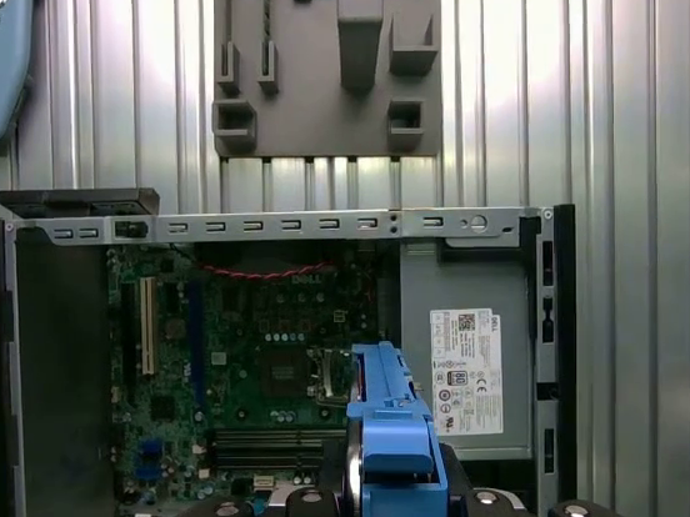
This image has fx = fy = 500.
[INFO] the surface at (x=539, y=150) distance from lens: 0.45 metres
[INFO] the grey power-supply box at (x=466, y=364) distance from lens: 0.30 metres
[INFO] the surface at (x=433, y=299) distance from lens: 0.30 metres
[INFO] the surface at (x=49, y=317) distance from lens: 0.34 metres
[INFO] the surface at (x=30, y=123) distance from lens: 0.46 metres
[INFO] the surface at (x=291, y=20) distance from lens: 0.45 metres
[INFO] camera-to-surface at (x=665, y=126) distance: 0.45 metres
